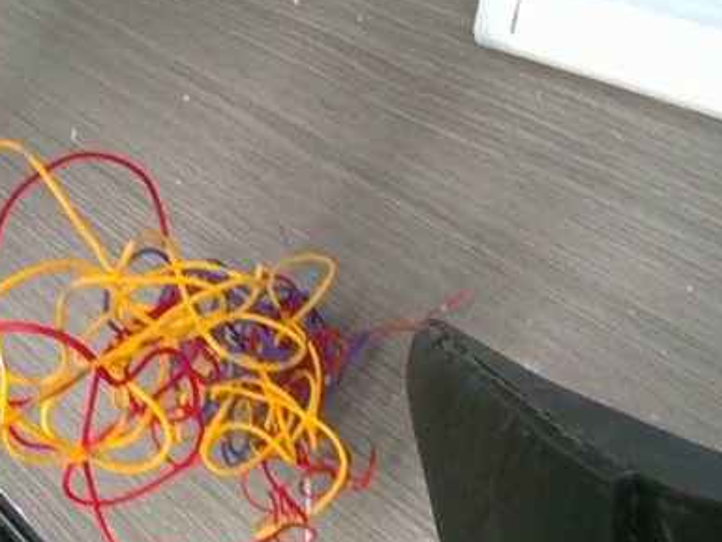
**Question:** camera to point 527,518 distance pls
I need it in millimetres.
**Answer:** 103mm

**Question:** camera to point 340,188 distance pls
I need it in millimetres.
**Answer:** 372mm

**Question:** camera to point 59,467 distance pls
I need it in millimetres.
**Answer:** 377mm

**Question:** camera to point 53,404 distance pls
I need it in millimetres.
**Answer:** 385mm

**Question:** camera to point 715,481 distance pls
I need it in millimetres.
**Answer:** 82mm

**Question:** camera to point 627,537 distance pls
I need it in millimetres.
**Answer:** 81mm

**Question:** Give me the range from the camera to point 698,94. I need it in millimetres.
**Answer:** 309mm

**Question:** Tell me how far it is between point 715,481 and point 340,188. I need it in millimetres.
**Answer:** 299mm

